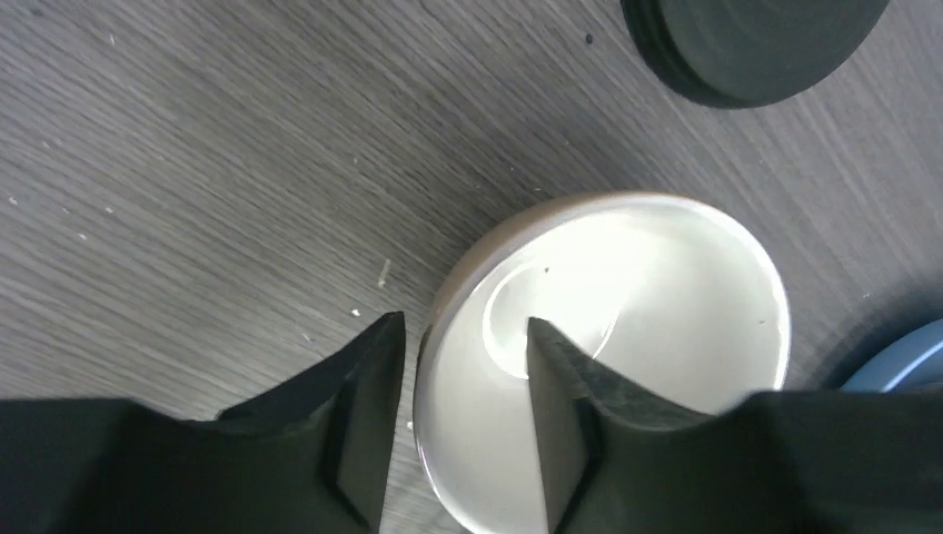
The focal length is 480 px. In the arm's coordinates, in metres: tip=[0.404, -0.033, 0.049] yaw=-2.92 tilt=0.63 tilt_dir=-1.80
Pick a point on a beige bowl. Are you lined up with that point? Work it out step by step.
Beige bowl: pixel (636, 267)
Going straight down, the gripper lands at: (436, 291)
Error right in the image ≈ 0.062 m
Error up in the image ≈ 0.013 m
Image right, in the arm's axes = (cos(yaw), sin(yaw)) = (cos(-2.92), sin(-2.92)) = (-0.976, -0.220)
Image up, in the arm's axes = (-sin(yaw), cos(yaw)) = (0.220, -0.976)
Move = error right × image right + error up × image up = 0.062 × (-0.976, -0.220) + 0.013 × (0.220, -0.976) = (-0.058, -0.026) m
Goal = tip + move = (0.404, -0.033) + (-0.058, -0.026) = (0.346, -0.059) m
Distance to move = √((-0.058)² + (-0.026)²) = 0.064 m
Lined up (within 0.02 m)? 0.064 ≥ 0.02, so no
